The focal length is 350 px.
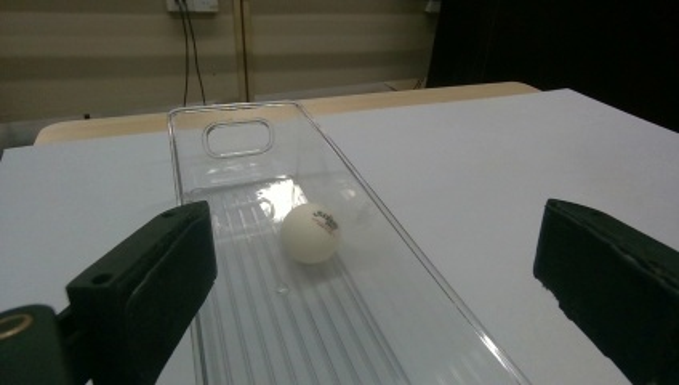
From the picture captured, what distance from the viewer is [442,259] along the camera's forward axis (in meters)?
0.262

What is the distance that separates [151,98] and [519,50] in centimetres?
140.2

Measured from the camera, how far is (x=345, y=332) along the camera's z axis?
0.207 meters

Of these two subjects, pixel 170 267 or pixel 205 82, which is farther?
pixel 205 82

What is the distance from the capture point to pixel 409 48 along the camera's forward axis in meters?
1.730

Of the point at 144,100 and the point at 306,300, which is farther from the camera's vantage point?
the point at 144,100

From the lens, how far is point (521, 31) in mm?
1191

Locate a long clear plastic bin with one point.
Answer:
(241,127)

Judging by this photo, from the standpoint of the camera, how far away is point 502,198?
1.089 ft

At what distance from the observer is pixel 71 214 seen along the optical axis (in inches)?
10.45

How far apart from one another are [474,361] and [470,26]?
1.414 meters

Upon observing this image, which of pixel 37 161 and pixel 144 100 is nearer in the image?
pixel 37 161

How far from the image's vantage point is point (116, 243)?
247mm

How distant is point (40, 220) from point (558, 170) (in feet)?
1.594

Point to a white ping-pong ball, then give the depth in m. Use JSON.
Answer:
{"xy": [311, 233], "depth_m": 0.219}

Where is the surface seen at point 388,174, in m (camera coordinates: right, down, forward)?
(0.048, -0.019, 0.347)

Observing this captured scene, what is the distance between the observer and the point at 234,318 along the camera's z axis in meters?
0.208

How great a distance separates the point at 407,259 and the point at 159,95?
1440mm

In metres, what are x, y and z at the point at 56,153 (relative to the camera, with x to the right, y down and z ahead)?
(-0.268, -0.038, 0.326)
